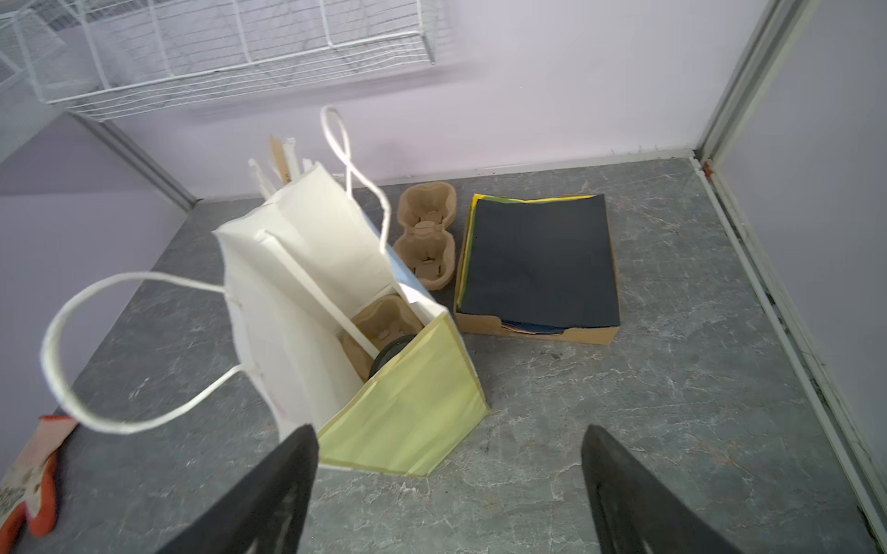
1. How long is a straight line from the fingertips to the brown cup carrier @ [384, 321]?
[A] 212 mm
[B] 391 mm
B
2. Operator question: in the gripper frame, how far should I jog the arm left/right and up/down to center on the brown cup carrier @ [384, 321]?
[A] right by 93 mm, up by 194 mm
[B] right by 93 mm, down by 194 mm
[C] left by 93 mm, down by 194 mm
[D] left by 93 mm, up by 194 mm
C
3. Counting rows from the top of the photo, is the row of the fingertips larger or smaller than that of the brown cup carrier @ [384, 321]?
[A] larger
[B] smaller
A
